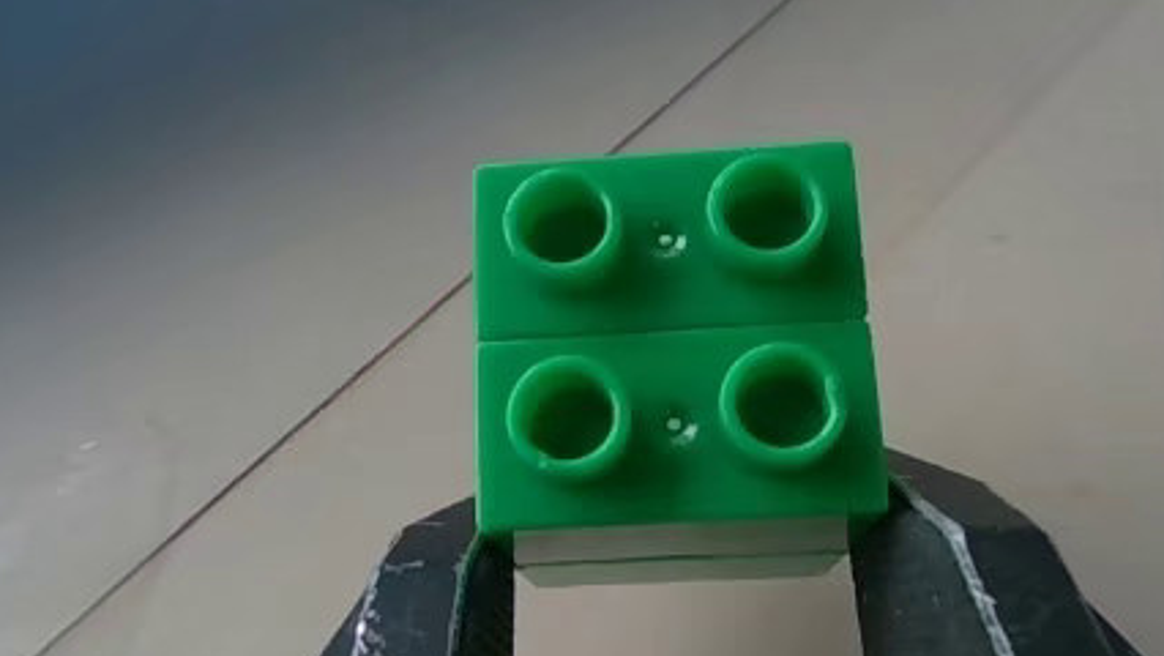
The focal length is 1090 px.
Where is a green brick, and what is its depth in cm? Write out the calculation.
Location: (725, 236)
Edge pixels: (476, 252), (858, 230)
Apparent size = sqrt((858 - 476)^2 + (252 - 230)^2) = 383 px
Actual size ≈ 3.2 cm
Distance from the camera = focal length * actual size / apparent size = 1090 * 3.2 / 383 = 9.1 cm
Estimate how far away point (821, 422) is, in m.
0.087
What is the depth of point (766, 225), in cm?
9.3
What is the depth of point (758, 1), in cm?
19.9
